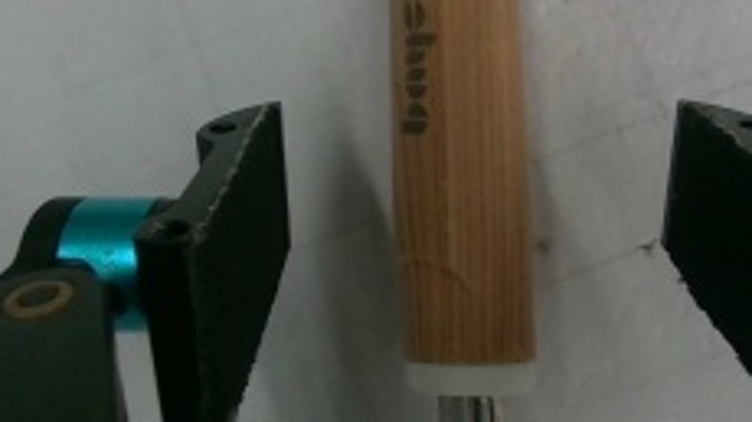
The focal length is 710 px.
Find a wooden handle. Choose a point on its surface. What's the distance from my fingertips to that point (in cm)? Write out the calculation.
Where the fingertips would meet: pixel (462, 167), depth ≈ 11.2 cm
Wooden handle: pixel (456, 34), depth ≈ 10.6 cm
Ahead = object depth − fingertip depth = 10.6 − 11.2 = -0.6 cm
Right of the fingertips ≈ -0.1 cm
Down from the fingertips ≈ -2.0 cm
Distance = √(ahead² + right² + down²) = √((-0.6)² + (-0.1)² + (-2.0)²) = 2.1 cm
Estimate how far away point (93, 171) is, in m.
0.121
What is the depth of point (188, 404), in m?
0.068
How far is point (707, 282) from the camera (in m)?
0.087
